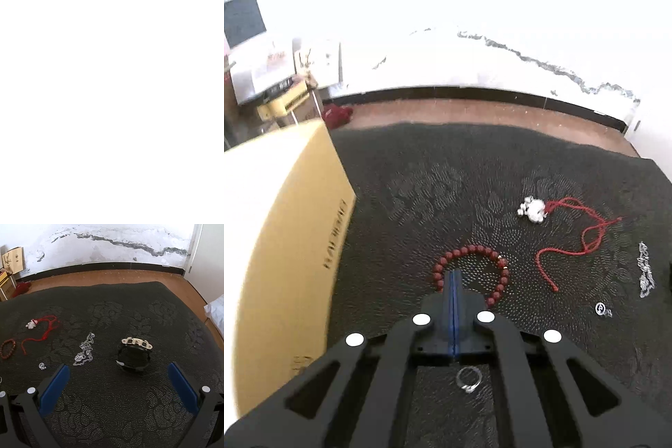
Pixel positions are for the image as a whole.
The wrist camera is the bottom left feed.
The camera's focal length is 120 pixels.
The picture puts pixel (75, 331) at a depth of 10.6in.
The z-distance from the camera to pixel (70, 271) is 52.7in.
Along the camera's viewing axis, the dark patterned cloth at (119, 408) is 6.9in out.
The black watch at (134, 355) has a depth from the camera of 8.1in.
